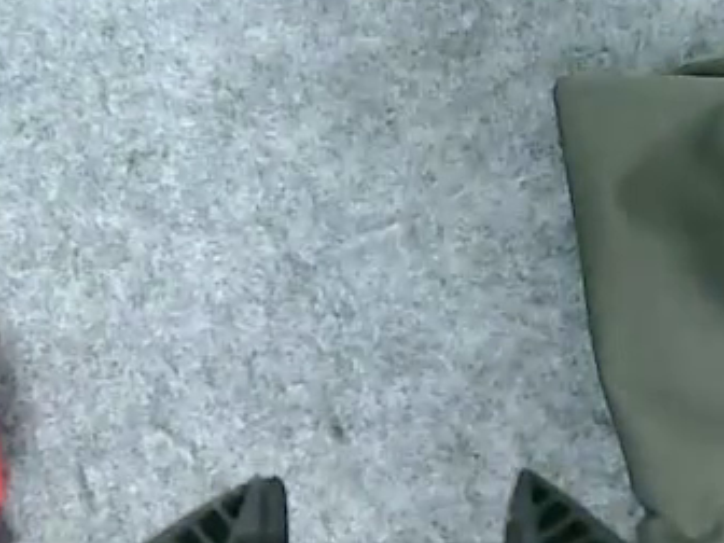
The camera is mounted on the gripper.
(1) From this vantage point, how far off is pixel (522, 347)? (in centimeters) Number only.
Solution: 26.0
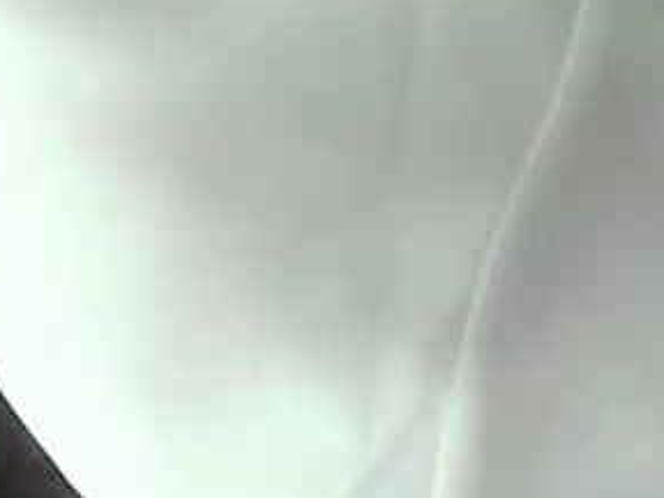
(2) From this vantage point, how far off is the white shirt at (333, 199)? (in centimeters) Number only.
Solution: 19.0
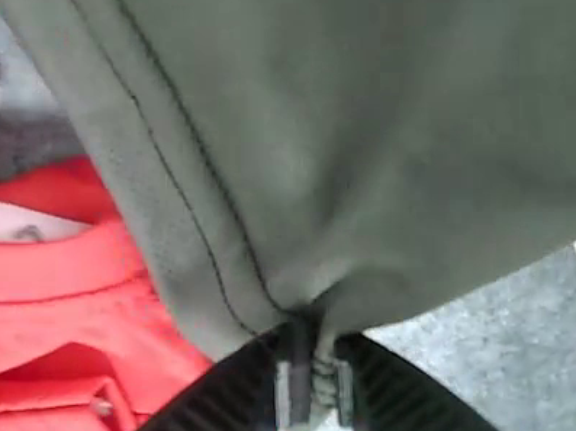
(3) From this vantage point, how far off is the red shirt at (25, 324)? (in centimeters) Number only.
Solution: 13.4
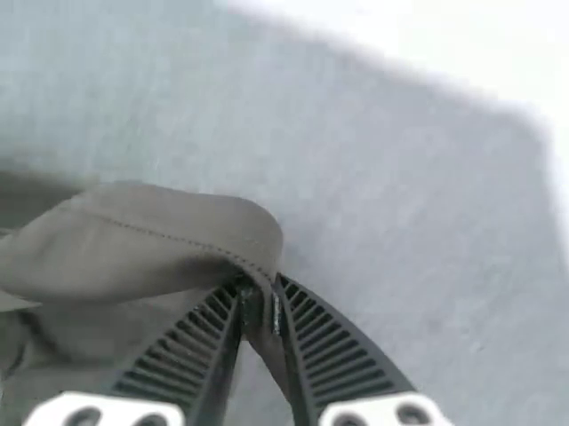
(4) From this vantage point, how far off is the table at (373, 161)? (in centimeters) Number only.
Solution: 42.6
